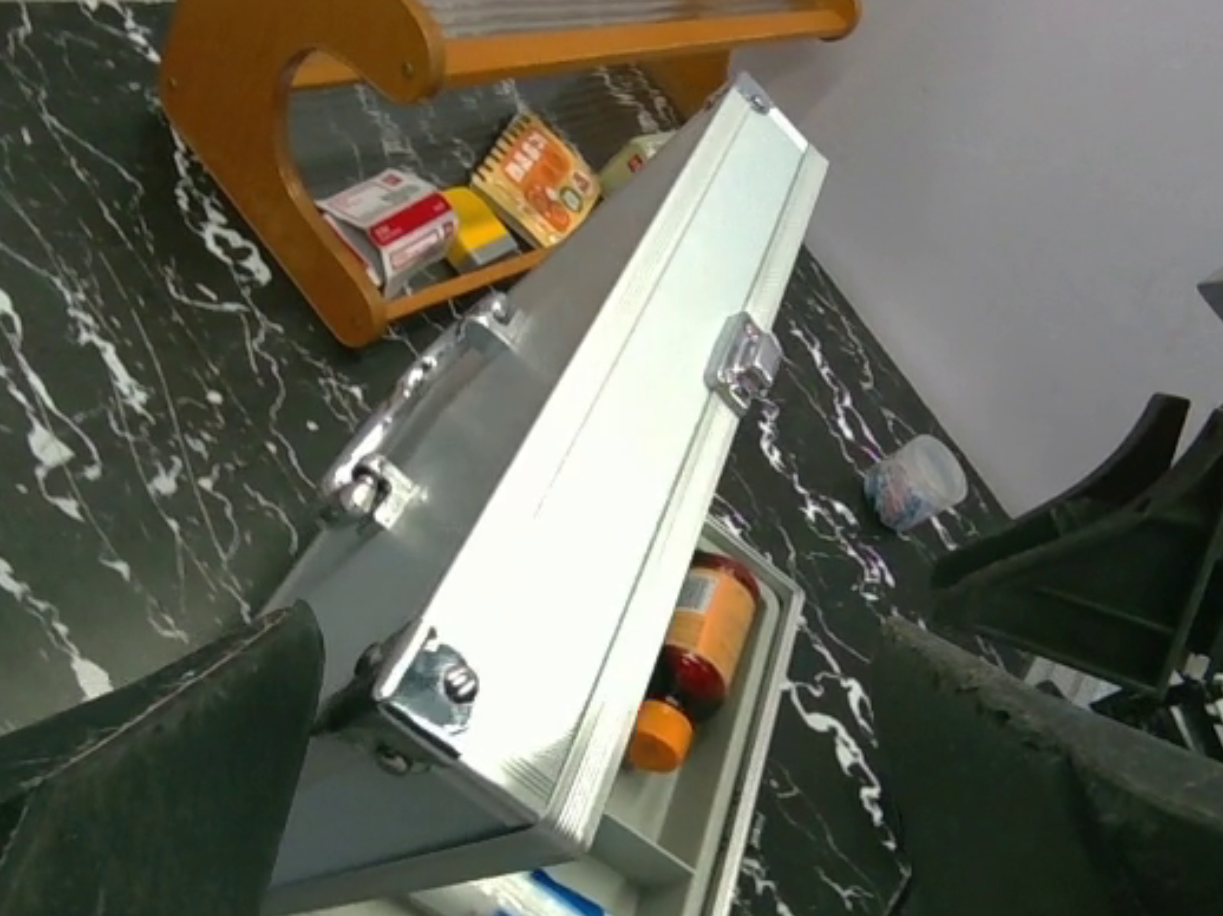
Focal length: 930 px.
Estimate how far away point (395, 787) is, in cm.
15.3
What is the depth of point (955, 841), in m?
0.113
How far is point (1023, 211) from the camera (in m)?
0.788
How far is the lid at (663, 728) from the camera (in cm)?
36.4
